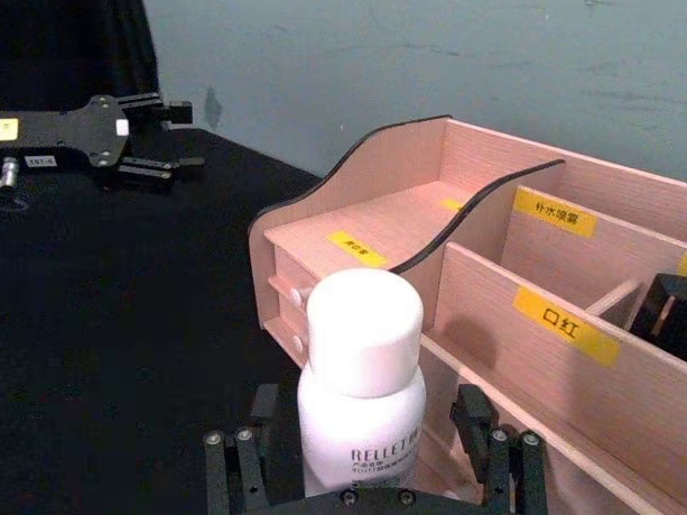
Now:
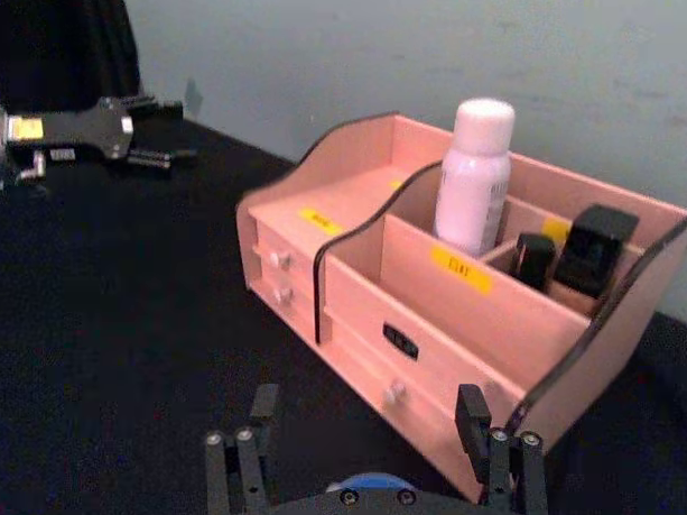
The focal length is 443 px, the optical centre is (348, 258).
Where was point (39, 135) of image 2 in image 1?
[13, 137]
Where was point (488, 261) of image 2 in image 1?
[600, 314]
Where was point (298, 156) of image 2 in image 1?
[327, 169]
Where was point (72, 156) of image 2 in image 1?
[52, 163]
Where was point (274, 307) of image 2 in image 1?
[294, 357]
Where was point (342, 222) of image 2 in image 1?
[384, 251]
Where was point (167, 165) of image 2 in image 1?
[167, 176]
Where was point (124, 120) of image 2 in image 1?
[119, 122]
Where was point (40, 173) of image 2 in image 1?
[10, 183]
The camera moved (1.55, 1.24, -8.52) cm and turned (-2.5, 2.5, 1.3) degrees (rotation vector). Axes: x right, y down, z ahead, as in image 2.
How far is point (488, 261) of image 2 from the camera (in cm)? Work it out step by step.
Match in image 1: (600, 314)
Lens distortion: small
Corrected for the turn = (600, 314) rotated by (2.5, -2.5, -1.3) degrees = (575, 288)
Shift in x = 575 - 488 = 87 px
Pixels from centre = 575 - 348 = 227 px
Depth = (focal length × move right - pixels from centre × move ahead) / shift = (443 × 1.55 - 227 × (-8.52)) / 87 = (686.65 - (-1934.04)) / 87 = 2620.69 / 87 = 30.1 cm
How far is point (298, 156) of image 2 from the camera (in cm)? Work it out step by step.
Match in image 1: (327, 169)
Lens distortion: small
Corrected for the turn = (327, 169) rotated by (2.5, -2.5, -1.3) degrees = (305, 149)
Shift in x = 305 - 298 = 7 px, too small to triangulate
Depth by eye ≈ 69.9 cm
